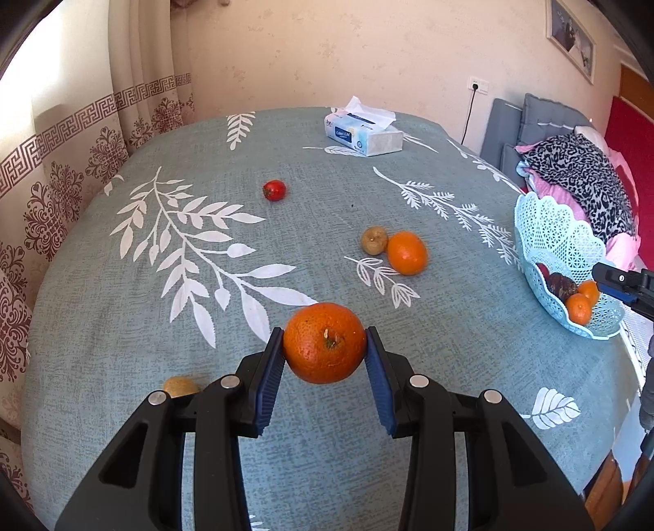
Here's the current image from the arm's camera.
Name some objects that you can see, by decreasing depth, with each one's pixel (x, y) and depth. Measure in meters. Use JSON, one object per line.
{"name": "gray cushion", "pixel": [510, 158], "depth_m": 1.112}
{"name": "gray cushion", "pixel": [504, 125], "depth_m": 1.085}
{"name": "white power outlet", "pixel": [483, 85], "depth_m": 0.977}
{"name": "tissue box", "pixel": [361, 134], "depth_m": 0.365}
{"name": "red tomato", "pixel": [273, 190], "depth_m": 0.283}
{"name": "brown potato", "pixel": [374, 241], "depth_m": 0.228}
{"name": "brown potato", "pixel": [175, 386], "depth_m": 0.127}

